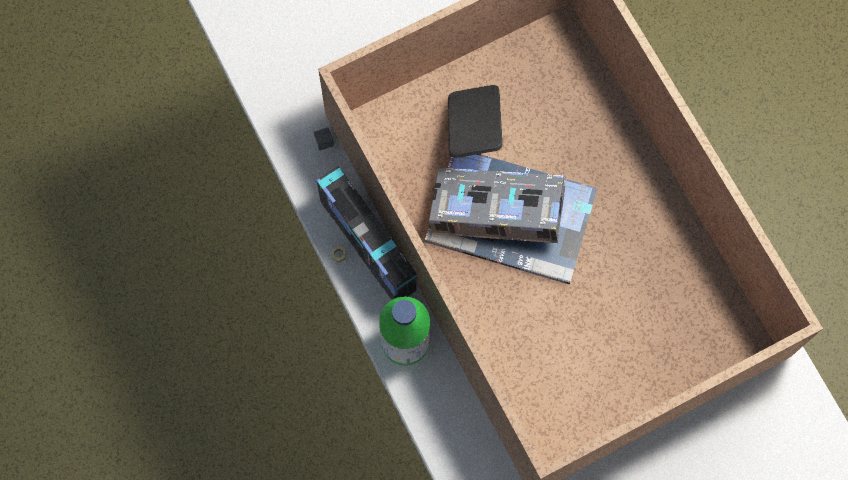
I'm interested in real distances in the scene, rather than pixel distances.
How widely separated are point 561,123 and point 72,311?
1.253 metres

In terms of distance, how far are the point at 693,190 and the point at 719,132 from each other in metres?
1.057

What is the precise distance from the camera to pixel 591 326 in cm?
208.8

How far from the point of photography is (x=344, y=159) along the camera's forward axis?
7.074 ft

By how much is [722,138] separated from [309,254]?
0.862 m

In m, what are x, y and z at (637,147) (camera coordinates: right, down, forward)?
(0.298, -0.129, 2.159)

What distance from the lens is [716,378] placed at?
1.899 m

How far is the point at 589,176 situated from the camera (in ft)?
7.045

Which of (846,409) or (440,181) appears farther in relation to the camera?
(846,409)

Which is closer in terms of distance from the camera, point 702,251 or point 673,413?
point 673,413

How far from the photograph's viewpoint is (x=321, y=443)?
2941 millimetres

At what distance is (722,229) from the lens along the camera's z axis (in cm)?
206.2

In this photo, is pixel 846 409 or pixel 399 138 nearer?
pixel 399 138

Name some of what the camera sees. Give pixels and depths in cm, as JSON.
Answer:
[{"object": "box", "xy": [366, 234], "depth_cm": 202.2}]

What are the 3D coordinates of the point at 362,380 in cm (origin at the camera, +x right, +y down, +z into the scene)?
(-11.8, 27.0, 297.5)

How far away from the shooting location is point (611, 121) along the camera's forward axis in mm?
2170

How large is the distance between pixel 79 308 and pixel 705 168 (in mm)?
1460

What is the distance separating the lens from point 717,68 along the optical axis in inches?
124.32
